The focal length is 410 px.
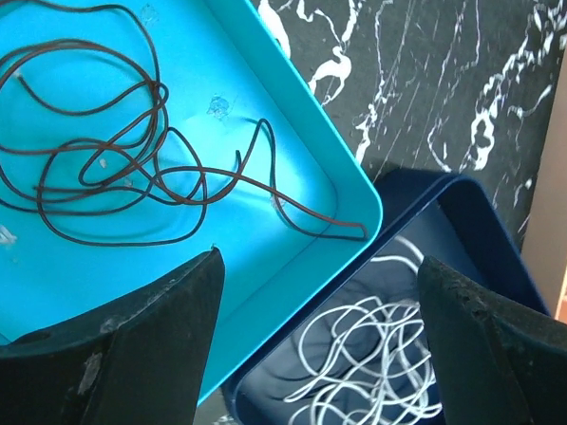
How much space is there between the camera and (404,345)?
28.1cm

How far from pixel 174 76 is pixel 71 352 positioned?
0.594 ft

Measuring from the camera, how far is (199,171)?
226mm

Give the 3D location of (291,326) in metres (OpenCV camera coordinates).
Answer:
(0.004, 0.057, 0.204)

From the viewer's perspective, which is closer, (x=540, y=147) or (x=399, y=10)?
(x=399, y=10)

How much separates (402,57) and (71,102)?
195 millimetres

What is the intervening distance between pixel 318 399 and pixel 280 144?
170mm

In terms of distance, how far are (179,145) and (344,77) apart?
10.8 cm

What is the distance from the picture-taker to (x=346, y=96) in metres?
0.255

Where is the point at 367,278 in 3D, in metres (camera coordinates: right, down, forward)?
(0.057, 0.044, 0.272)

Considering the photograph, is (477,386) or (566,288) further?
(566,288)

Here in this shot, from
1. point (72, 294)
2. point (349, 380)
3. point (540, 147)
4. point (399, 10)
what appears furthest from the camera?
point (540, 147)

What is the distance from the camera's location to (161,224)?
229mm

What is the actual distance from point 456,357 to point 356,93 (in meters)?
0.192

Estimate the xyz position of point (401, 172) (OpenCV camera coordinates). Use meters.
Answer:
(0.077, -0.026, 0.261)

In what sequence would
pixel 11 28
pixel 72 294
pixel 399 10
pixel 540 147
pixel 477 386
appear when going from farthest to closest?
pixel 540 147 → pixel 399 10 → pixel 72 294 → pixel 11 28 → pixel 477 386

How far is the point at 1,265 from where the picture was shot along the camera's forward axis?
210 millimetres

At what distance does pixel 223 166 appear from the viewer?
0.235 meters

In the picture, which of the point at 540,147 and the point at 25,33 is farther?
the point at 540,147

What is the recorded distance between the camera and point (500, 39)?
287 millimetres

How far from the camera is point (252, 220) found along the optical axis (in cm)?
24.5

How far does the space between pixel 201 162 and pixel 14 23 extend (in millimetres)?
102

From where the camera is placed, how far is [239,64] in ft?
0.753
